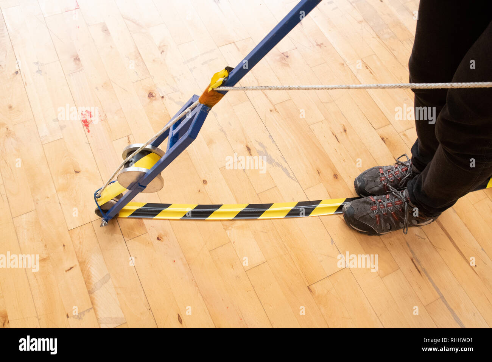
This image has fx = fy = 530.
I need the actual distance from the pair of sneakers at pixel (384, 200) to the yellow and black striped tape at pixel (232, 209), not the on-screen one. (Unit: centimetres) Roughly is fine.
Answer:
~47 cm
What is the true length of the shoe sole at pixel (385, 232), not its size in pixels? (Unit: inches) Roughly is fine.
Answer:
~10 in
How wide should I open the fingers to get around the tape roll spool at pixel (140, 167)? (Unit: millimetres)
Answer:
~134 mm
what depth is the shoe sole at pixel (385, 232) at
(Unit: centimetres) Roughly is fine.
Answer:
~164 cm
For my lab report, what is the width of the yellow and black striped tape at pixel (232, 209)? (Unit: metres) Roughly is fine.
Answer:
~0.04 m
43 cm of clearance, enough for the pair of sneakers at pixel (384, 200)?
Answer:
yep
